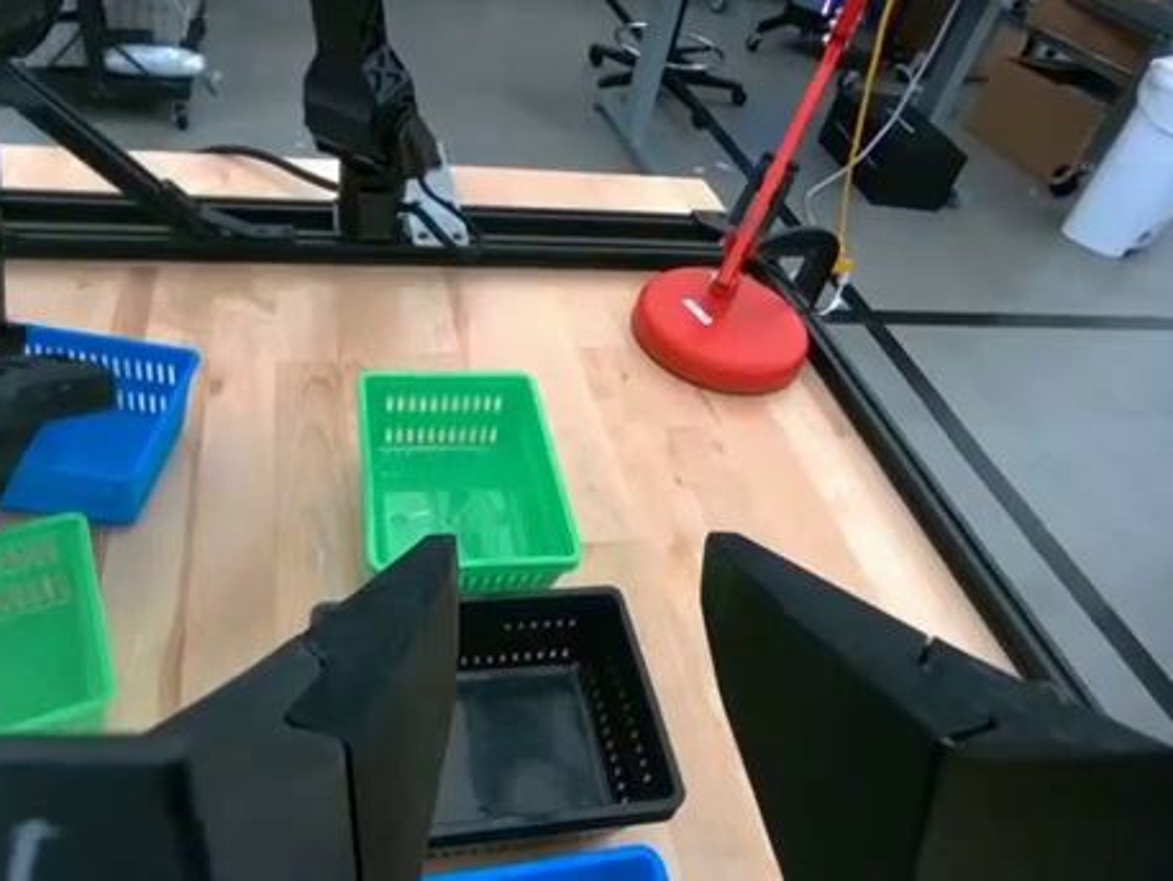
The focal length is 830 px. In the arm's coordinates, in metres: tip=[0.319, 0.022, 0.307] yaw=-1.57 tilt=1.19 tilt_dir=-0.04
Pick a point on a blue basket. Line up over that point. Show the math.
Blue basket: at (78, 482)
Spot straight below the gripper: below the picture
Error right in the picture ≈ -0.214 m
Error up in the picture ≈ 0.236 m
Picture right, in the arm's axes = (cos(yaw), sin(yaw)) = (cos(-1.57), sin(-1.57)) = (0.001, -1.000)
Picture up, in the arm's axes = (-sin(yaw), cos(yaw)) = (1.000, 0.001)
Move = error right × picture right + error up × picture up = -0.214 × (0.001, -1.000) + 0.236 × (1.000, 0.001) = (0.236, 0.214) m
New position = tip + move = (0.319, 0.022) + (0.236, 0.214) = (0.555, 0.236) m
Distance to move = √(0.236² + 0.214²) = 0.319 m
Lined up already (within 0.02 m)? 0.319 ≥ 0.02, so no
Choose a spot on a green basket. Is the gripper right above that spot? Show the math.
Green basket: at (459, 467)
Spot straight below the gripper: below the picture
Error right in the picture ≈ -0.009 m
Error up in the picture ≈ 0.313 m
Picture right, in the arm's axes = (cos(yaw), sin(yaw)) = (cos(-1.57), sin(-1.57)) = (0.001, -1.000)
Picture up, in the arm's axes = (-sin(yaw), cos(yaw)) = (1.000, 0.001)
Move = error right × picture right + error up × picture up = -0.009 × (0.001, -1.000) + 0.313 × (1.000, 0.001) = (0.313, 0.009) m
New position = tip + move = (0.319, 0.022) + (0.313, 0.009) = (0.632, 0.031) m
Distance to move = √(0.313² + 0.009²) = 0.313 m
Lined up (within 0.02 m)? 0.313 ≥ 0.02, so no
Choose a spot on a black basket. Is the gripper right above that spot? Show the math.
Black basket: at (562, 769)
Spot straight below the gripper: below the picture
Error right in the picture ≈ 0.049 m
Error up in the picture ≈ 0.117 m
Picture right, in the arm's axes = (cos(yaw), sin(yaw)) = (cos(-1.57), sin(-1.57)) = (0.001, -1.000)
Picture up, in the arm's axes = (-sin(yaw), cos(yaw)) = (1.000, 0.001)
Move = error right × picture right + error up × picture up = 0.049 × (0.001, -1.000) + 0.117 × (1.000, 0.001) = (0.117, -0.049) m
New position = tip + move = (0.319, 0.022) + (0.117, -0.049) = (0.436, -0.027) m
Distance to move = √(0.117² + (-0.049)²) = 0.127 m
Lined up (within 0.02 m)? 0.127 ≥ 0.02, so no
